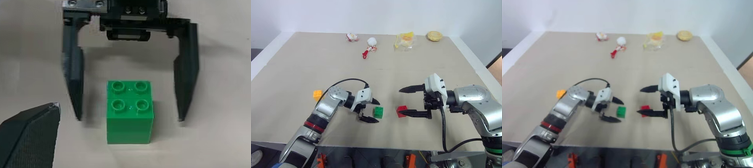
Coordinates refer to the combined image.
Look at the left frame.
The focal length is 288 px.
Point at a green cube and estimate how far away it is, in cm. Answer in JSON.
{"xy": [130, 111], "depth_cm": 18.6}
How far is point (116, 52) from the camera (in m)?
0.257
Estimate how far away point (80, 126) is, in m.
0.213
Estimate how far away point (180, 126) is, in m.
0.218
